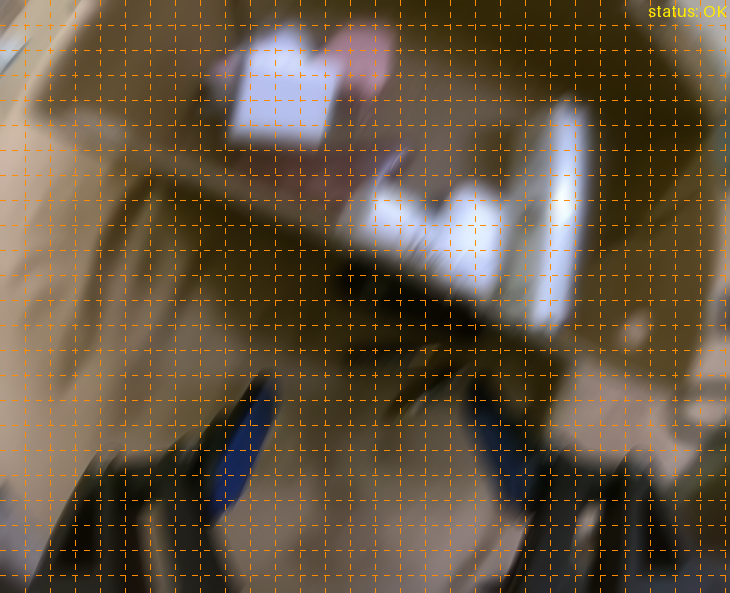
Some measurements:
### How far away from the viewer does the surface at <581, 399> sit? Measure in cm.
18.3 cm

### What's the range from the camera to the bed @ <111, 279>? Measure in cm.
11.6 cm

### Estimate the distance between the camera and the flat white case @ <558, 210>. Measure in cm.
13.2 cm

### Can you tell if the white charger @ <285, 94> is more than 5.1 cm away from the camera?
yes

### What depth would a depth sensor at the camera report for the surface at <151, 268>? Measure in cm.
12.2 cm

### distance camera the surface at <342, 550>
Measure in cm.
13.4 cm

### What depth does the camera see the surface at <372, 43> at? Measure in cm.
13.1 cm

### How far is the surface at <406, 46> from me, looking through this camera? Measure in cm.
14.9 cm

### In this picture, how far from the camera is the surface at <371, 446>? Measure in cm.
14.4 cm

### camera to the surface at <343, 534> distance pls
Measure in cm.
13.5 cm

